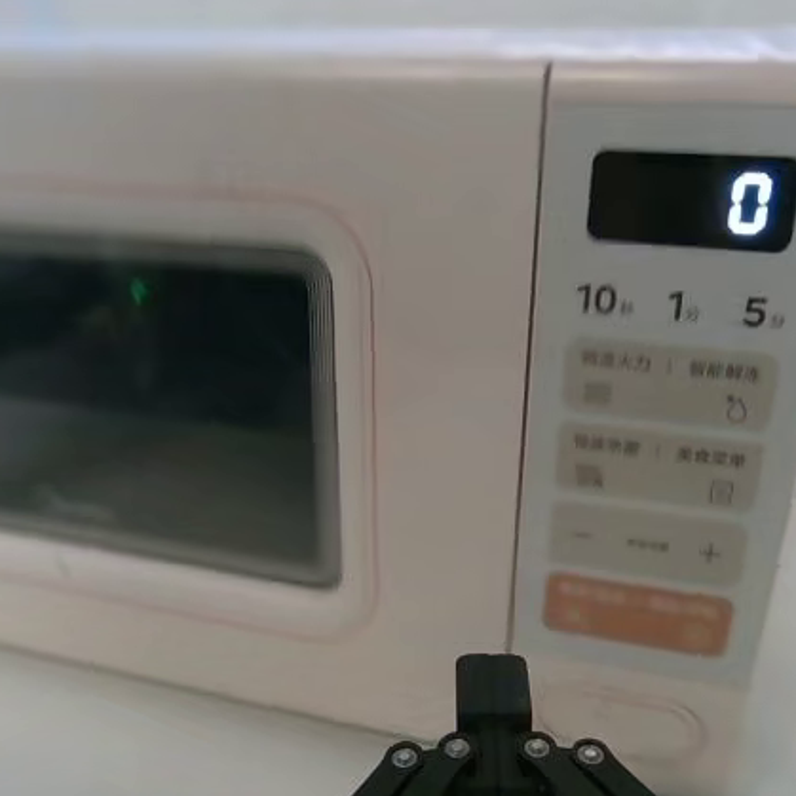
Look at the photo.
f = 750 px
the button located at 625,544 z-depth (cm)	23.8
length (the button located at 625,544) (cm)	5.9
